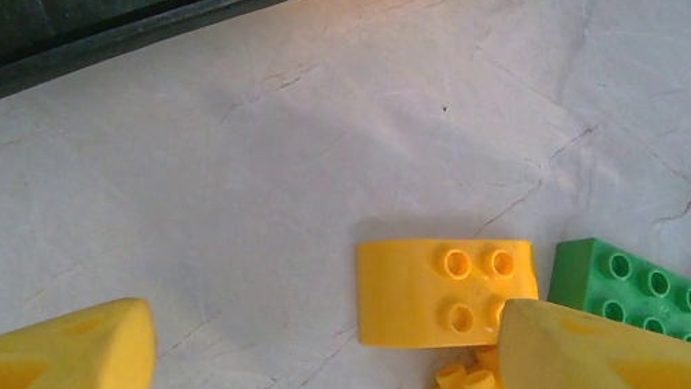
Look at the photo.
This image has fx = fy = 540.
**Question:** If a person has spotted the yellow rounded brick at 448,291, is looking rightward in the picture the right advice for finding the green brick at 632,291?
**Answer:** Yes

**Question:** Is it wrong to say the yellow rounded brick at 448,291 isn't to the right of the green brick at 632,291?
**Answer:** No

